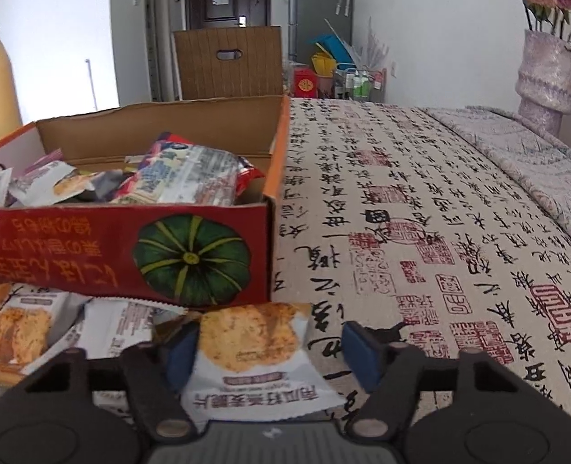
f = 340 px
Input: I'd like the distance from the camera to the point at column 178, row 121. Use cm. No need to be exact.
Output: 34 centimetres
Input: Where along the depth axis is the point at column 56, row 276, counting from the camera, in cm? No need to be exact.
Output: 17 centimetres
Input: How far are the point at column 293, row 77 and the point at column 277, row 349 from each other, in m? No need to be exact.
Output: 1.94 metres
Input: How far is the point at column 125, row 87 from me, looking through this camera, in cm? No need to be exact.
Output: 256 centimetres
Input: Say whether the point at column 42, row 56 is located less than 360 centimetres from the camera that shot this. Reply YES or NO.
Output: YES
